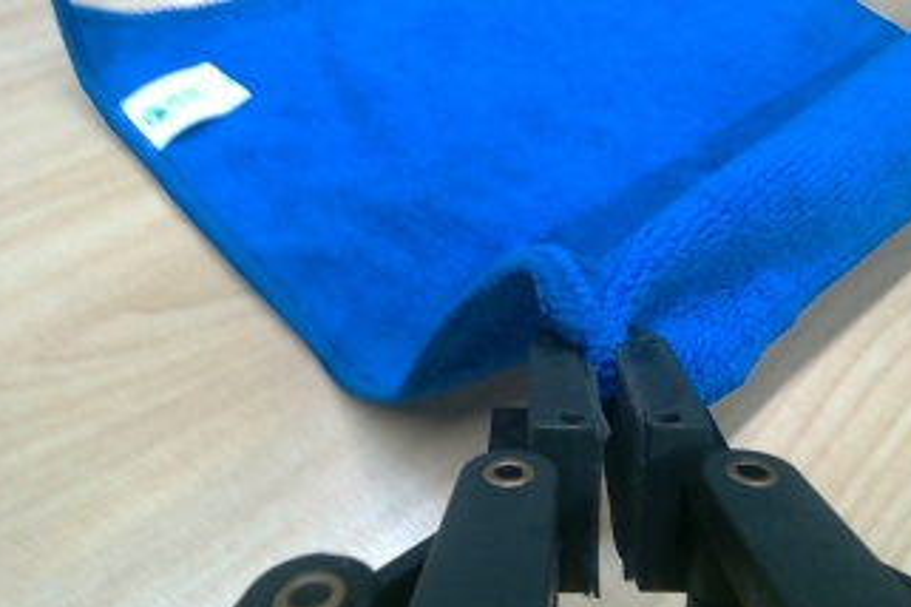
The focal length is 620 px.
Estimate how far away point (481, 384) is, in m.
0.162
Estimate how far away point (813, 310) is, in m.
0.190
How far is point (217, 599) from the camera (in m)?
0.128
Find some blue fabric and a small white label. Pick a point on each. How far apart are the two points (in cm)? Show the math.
Blue fabric: pixel (503, 168), depth ≈ 20.1 cm
Small white label: pixel (191, 95), depth ≈ 19.9 cm
Difference in the image plane ≈ 10.4 cm
Depth difference = 20.1 - 19.9 = 0.2 cm
Total distance = √(difference in the image plane² + depth difference²) = √(10.4² + 0.2²) = 10.4 cm
